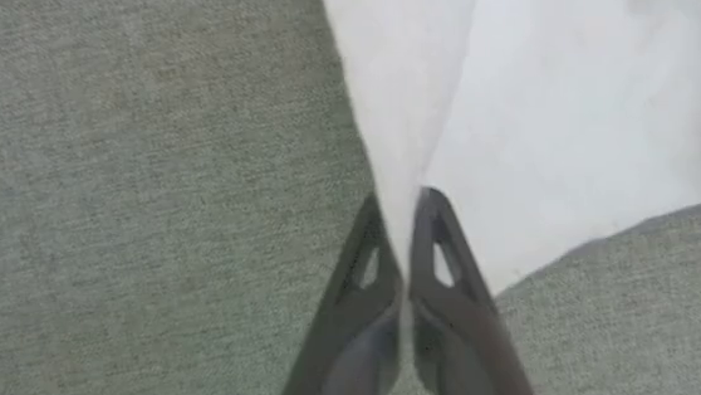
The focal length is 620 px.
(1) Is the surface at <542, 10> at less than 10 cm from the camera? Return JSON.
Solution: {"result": false}
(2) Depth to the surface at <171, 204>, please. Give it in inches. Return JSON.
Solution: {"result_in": 5.8}
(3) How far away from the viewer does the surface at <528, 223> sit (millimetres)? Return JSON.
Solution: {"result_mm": 139}
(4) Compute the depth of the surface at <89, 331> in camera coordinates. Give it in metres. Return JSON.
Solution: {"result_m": 0.150}
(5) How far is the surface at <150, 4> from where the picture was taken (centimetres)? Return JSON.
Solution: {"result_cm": 14.2}
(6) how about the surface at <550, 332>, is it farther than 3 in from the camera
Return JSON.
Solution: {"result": true}
